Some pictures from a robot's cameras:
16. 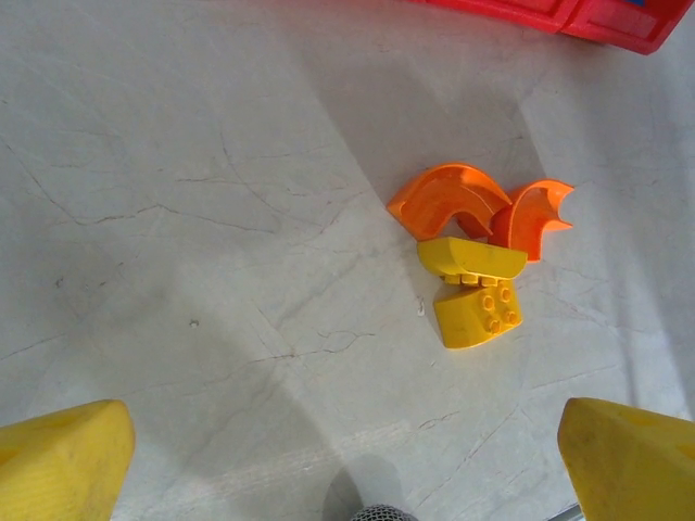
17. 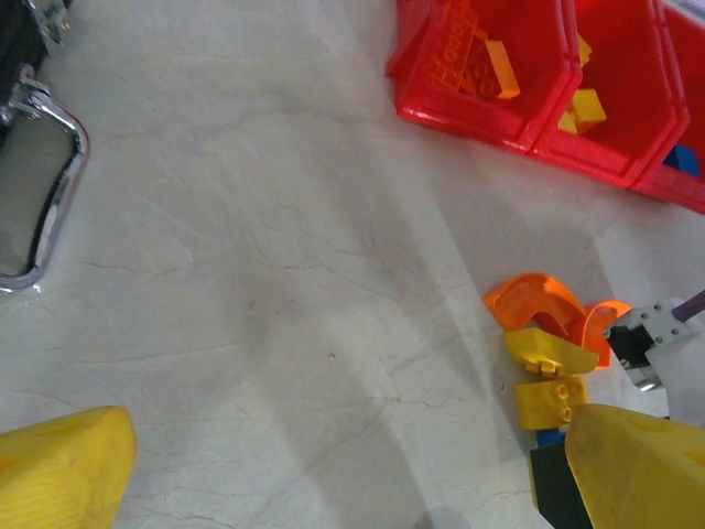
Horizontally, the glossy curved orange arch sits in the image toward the right.
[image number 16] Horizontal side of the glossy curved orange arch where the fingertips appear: left
